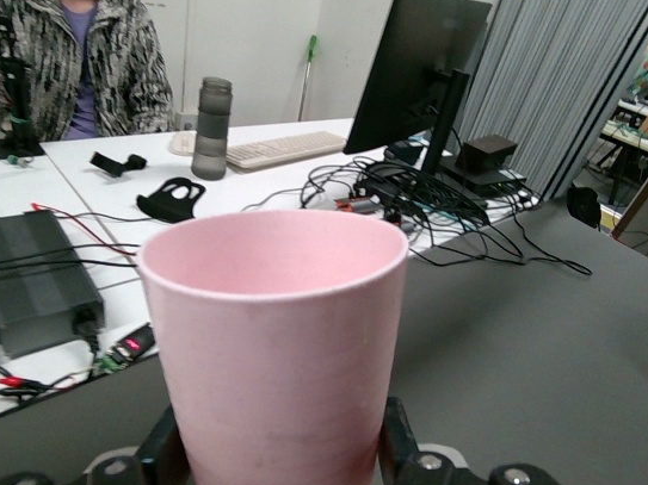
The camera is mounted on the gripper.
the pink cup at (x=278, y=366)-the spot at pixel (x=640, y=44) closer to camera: pink cup at (x=278, y=366)
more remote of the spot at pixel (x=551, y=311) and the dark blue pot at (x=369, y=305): Not in frame.
